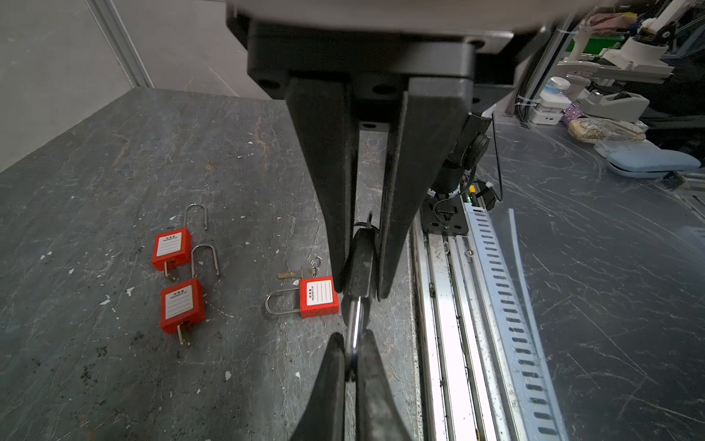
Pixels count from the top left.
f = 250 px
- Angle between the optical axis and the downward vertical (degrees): 40 degrees
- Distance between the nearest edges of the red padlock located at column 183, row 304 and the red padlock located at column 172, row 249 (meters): 0.022 metres
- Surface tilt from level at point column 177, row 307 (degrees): 1 degree
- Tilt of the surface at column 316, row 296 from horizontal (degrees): 2 degrees
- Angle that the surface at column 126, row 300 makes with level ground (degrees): 0 degrees
